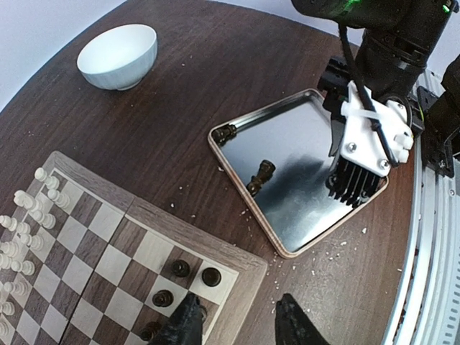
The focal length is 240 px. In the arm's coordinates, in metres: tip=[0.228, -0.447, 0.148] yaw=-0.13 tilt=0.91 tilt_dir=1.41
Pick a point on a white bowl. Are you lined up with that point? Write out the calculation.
White bowl: pixel (117, 59)
Where the gripper would land, going straight down: (233, 301)
Gap right in the image ≈ -0.187 m
Gap up in the image ≈ 0.315 m
Image right, in the arm's axes = (cos(yaw), sin(yaw)) = (cos(-0.13), sin(-0.13)) = (0.992, -0.130)
Image up, in the arm's axes = (-sin(yaw), cos(yaw)) = (0.130, 0.992)
Move = gap right × image right + gap up × image up = -0.187 × (0.992, -0.130) + 0.315 × (0.130, 0.992) = (-0.145, 0.337) m
Goal = tip + move = (0.228, -0.447) + (-0.145, 0.337) = (0.083, -0.110) m
Length of the move = √((-0.145)² + 0.337²) = 0.367 m
Lined up (within 0.02 m)? 0.367 ≥ 0.02, so no
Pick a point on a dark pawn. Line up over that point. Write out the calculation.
Dark pawn: pixel (211, 277)
Where the gripper would land, going straight down: (233, 301)
Gap right in the image ≈ -0.019 m
Gap up in the image ≈ 0.021 m
Image right, in the arm's axes = (cos(yaw), sin(yaw)) = (cos(-0.13), sin(-0.13)) = (0.992, -0.130)
Image up, in the arm's axes = (-sin(yaw), cos(yaw)) = (0.130, 0.992)
Move = gap right × image right + gap up × image up = -0.019 × (0.992, -0.130) + 0.021 × (0.130, 0.992) = (-0.016, 0.023) m
Goal = tip + move = (0.228, -0.447) + (-0.016, 0.023) = (0.212, -0.424) m
Length of the move = √((-0.016)² + 0.023²) = 0.028 m
Lined up already (within 0.02 m)? 0.028 ≥ 0.02, so no
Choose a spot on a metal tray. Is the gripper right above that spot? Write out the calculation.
Metal tray: pixel (286, 133)
Where the gripper would land, going straight down: (233, 301)
Gap right in the image ≈ 0.064 m
Gap up in the image ≈ 0.193 m
Image right, in the arm's axes = (cos(yaw), sin(yaw)) = (cos(-0.13), sin(-0.13)) = (0.992, -0.130)
Image up, in the arm's axes = (-sin(yaw), cos(yaw)) = (0.130, 0.992)
Move = gap right × image right + gap up × image up = 0.064 × (0.992, -0.130) + 0.193 × (0.130, 0.992) = (0.089, 0.183) m
Goal = tip + move = (0.228, -0.447) + (0.089, 0.183) = (0.317, -0.264) m
Length of the move = √(0.089² + 0.183²) = 0.203 m
Lined up (within 0.02 m)? 0.203 ≥ 0.02, so no
